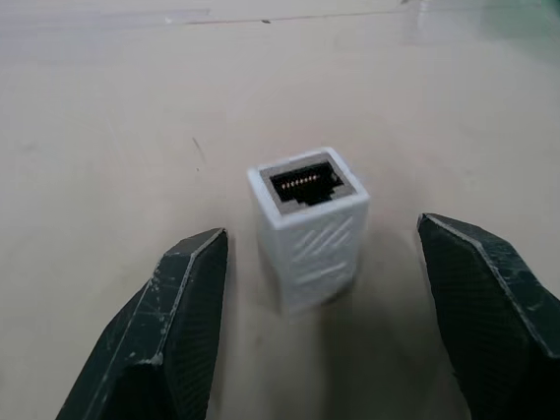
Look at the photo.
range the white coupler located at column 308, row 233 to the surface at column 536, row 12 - 8.6 inches
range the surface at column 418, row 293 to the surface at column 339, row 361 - 1.1 inches
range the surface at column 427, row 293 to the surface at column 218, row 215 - 2.4 inches
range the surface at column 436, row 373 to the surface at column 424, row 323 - 0.5 inches
